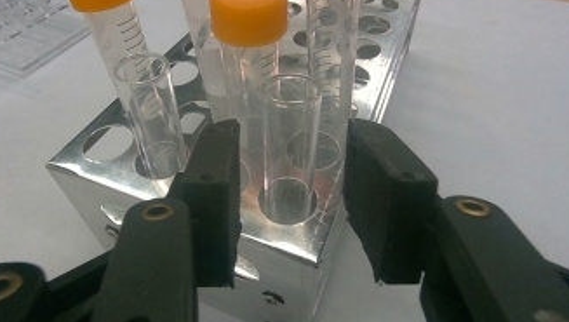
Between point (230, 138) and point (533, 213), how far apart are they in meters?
0.188

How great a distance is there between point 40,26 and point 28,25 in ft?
0.143

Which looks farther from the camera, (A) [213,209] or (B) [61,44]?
(B) [61,44]

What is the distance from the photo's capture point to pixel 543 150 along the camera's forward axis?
238mm

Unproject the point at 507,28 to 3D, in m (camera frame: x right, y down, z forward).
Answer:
(0.193, -0.115, 0.333)

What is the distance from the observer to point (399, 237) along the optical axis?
3.16 inches

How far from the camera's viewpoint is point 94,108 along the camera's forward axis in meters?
0.262

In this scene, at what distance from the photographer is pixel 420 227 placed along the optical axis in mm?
79

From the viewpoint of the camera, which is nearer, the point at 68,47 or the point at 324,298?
the point at 324,298

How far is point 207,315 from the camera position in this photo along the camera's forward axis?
0.167 m

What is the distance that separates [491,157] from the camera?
23.4 cm

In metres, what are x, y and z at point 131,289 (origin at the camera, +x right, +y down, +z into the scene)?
(-0.022, 0.018, 0.053)

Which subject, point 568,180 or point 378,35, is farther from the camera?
point 568,180

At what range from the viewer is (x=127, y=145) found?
139 mm

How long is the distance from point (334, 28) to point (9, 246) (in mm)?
194

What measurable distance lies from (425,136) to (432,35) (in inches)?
5.02

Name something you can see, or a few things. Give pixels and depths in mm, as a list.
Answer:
- uncapped tube [291, 143]: 100 mm

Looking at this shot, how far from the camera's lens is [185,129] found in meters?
0.140
